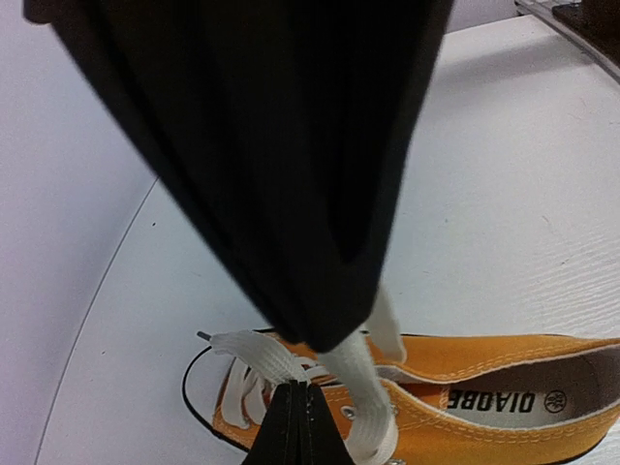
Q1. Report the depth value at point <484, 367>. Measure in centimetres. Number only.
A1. 10.9

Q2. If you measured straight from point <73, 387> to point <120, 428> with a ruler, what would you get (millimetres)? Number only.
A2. 145

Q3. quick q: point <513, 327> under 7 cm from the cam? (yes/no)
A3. No.

